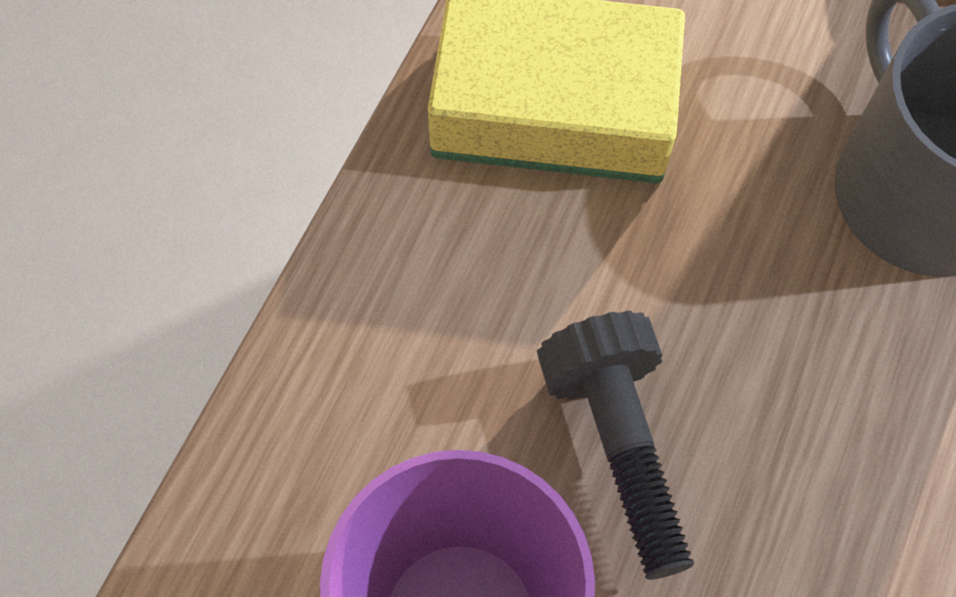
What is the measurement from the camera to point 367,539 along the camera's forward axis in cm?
42.3

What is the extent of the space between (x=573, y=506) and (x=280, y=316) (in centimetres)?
14.9

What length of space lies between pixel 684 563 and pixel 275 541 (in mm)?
160

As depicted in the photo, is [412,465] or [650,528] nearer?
[412,465]

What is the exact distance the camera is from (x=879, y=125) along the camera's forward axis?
486mm

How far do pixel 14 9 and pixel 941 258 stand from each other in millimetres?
1459

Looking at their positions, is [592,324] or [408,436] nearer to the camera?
[592,324]

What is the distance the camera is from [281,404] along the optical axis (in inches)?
19.74

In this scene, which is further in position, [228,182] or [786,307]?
[228,182]

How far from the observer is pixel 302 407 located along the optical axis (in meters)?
0.50

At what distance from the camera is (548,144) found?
0.53 meters

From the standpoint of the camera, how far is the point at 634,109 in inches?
20.27

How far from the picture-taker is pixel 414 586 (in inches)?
18.39

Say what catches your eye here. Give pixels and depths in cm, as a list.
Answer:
- bolt (607, 380): 47.1 cm

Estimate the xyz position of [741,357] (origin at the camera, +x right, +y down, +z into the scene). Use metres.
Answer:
(0.112, 0.025, 0.511)

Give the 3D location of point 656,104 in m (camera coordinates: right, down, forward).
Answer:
(0.077, -0.083, 0.516)

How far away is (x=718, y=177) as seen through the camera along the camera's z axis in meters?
0.55

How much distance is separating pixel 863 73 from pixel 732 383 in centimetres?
17.3
